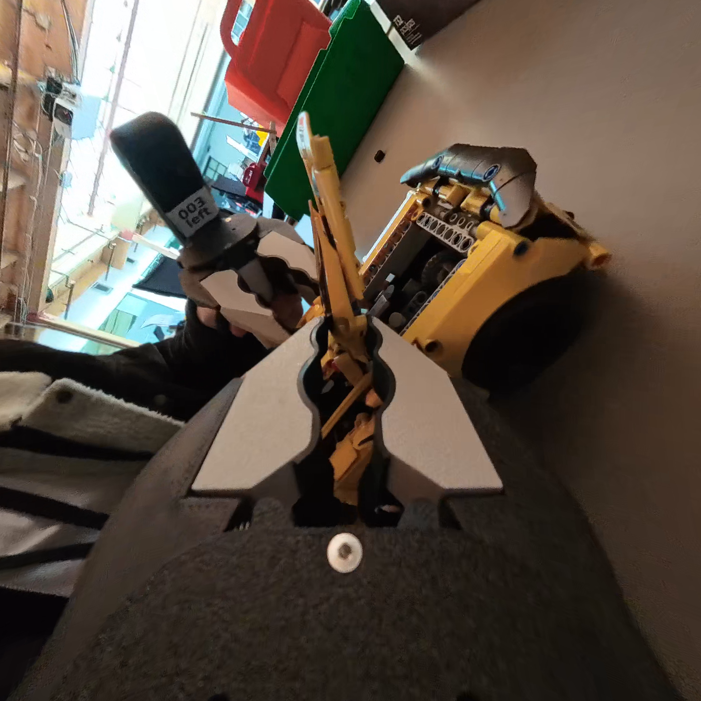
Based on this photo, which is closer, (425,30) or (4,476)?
(4,476)

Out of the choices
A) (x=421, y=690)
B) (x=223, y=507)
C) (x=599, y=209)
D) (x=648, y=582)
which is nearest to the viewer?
(x=421, y=690)

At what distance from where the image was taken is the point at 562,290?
0.11 meters

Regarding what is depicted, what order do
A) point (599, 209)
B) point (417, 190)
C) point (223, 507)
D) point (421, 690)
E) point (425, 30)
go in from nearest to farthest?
point (421, 690)
point (223, 507)
point (599, 209)
point (417, 190)
point (425, 30)

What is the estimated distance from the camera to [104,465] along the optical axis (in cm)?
28.5

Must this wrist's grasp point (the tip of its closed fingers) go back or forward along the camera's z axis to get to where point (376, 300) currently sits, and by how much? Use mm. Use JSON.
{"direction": "forward", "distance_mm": 28}

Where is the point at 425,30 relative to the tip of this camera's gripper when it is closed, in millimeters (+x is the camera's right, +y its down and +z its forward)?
(98, -401, 231)

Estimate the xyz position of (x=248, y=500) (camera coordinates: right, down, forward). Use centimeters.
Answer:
(-2.2, 3.2, 6.2)

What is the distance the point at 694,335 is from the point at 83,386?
1.307ft

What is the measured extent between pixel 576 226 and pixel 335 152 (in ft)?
1.57

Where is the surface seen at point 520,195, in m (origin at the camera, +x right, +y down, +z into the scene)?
(0.061, -0.055, 0.105)

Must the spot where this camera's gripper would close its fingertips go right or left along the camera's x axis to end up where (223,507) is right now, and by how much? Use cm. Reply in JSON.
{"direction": "left", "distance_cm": 2.5}

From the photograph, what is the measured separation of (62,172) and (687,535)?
6112 mm

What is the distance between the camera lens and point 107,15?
387.2cm

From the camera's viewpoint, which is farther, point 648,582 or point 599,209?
point 599,209

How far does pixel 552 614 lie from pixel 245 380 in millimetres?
85

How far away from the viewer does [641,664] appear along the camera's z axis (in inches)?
1.63

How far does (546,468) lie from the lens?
0.07 meters

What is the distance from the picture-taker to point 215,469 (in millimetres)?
67

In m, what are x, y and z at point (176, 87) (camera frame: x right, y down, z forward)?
(-2.814, -4.264, 4.767)

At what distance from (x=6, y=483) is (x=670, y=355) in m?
0.43

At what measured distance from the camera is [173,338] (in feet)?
1.30

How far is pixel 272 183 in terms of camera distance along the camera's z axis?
481 mm

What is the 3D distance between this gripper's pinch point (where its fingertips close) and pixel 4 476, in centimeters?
32.4

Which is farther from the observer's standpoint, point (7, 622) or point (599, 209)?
point (7, 622)

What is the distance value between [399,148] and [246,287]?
26.9 centimetres

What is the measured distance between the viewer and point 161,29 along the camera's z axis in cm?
432.9
